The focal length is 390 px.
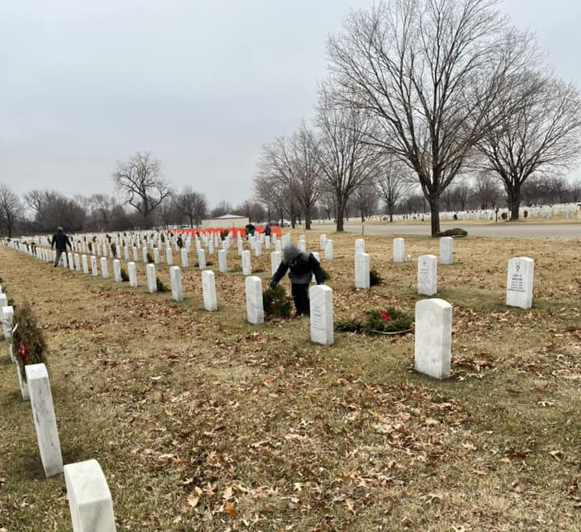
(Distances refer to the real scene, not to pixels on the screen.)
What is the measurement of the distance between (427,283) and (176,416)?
6.55 m

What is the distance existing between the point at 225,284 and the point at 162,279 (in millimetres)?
3540

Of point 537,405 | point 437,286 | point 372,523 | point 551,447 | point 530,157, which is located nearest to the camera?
point 372,523

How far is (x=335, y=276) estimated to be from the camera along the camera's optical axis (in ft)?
40.6

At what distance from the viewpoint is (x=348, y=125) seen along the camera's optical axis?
1303 inches

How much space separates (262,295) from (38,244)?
147 ft

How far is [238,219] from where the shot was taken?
5578 centimetres

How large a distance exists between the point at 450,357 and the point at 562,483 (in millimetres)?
2195

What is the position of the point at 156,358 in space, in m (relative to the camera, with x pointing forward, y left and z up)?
(6.21, 2.12, -1.47)

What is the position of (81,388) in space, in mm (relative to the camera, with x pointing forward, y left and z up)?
(5219, 2775, -1632)

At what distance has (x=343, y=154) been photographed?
115ft

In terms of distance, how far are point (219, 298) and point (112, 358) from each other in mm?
4377

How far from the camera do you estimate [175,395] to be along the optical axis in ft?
16.0

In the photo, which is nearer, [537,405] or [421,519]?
[421,519]

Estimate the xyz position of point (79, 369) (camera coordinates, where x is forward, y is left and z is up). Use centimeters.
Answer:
(593, 319, -156)

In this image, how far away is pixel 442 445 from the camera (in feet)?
11.4

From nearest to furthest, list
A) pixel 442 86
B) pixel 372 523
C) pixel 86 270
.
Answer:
pixel 372 523 < pixel 86 270 < pixel 442 86

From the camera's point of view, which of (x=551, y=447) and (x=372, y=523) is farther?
(x=551, y=447)

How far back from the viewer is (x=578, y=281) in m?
8.94

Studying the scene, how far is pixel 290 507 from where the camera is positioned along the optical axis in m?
2.89

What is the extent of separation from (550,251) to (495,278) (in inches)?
213

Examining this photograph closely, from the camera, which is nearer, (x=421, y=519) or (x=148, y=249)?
(x=421, y=519)

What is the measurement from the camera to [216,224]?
54.4m
